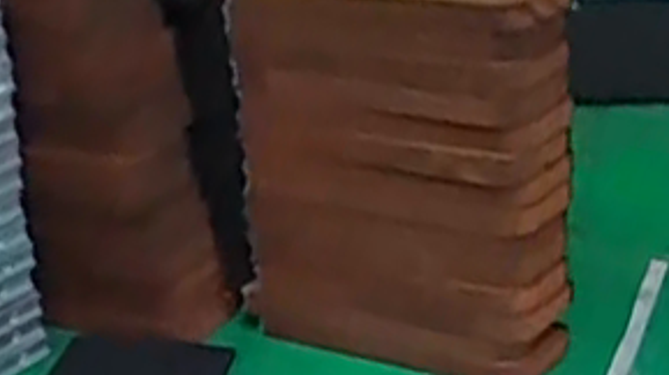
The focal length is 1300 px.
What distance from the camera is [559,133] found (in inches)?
25.83

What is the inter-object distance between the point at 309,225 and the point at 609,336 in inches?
7.25

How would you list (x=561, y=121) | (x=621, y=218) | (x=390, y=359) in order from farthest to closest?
(x=621, y=218)
(x=390, y=359)
(x=561, y=121)

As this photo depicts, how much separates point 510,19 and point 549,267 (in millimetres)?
147

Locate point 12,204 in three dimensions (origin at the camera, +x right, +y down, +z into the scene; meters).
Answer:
(-0.175, 0.009, 0.696)

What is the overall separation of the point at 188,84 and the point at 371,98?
11.1 cm

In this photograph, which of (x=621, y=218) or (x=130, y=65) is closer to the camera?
(x=130, y=65)

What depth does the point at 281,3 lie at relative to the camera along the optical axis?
650 millimetres

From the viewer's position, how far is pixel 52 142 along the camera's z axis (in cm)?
70.6

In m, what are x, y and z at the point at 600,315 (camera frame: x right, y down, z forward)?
(0.152, 0.074, 0.766)

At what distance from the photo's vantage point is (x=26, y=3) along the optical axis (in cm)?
66.3

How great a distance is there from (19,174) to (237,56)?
13.5 cm

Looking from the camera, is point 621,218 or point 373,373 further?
point 621,218

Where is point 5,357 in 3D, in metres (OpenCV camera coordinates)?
(-0.183, 0.095, 0.713)

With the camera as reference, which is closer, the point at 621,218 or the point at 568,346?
the point at 568,346

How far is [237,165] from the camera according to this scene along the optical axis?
709mm

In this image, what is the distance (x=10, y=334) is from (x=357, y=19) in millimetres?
263

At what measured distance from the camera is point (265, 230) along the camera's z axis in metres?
0.719

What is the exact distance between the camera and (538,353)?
70.5 centimetres

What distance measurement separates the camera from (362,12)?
62.9 centimetres

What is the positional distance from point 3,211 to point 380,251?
204mm

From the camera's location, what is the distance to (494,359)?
2.273 feet

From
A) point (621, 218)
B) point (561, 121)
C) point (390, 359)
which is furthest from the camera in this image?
point (621, 218)
